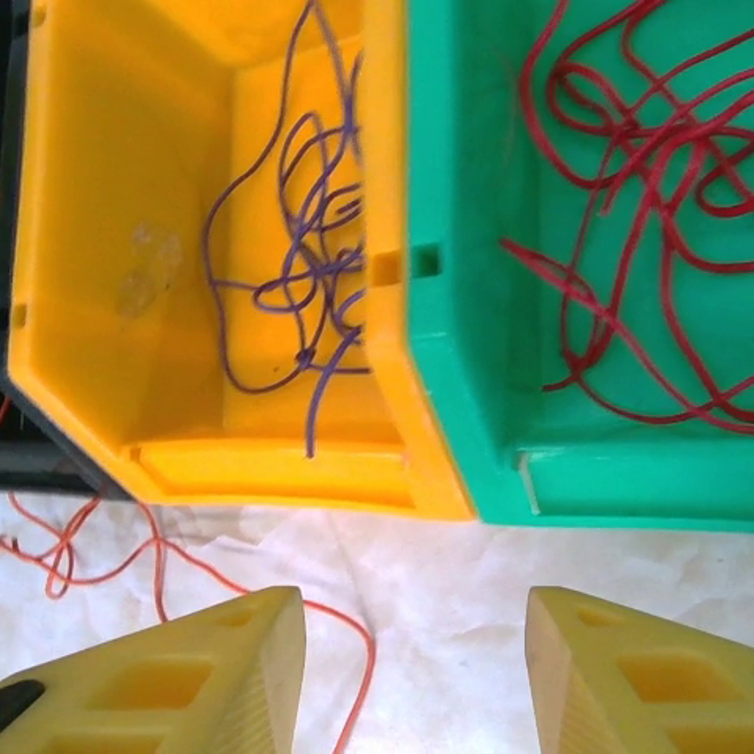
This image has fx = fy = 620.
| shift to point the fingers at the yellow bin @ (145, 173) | 89 mm left, 46 mm up. |
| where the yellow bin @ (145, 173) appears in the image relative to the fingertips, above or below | Above. |
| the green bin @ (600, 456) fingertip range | 62 mm. |
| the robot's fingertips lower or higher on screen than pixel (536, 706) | Higher. |
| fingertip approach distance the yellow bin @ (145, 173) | 146 mm. |
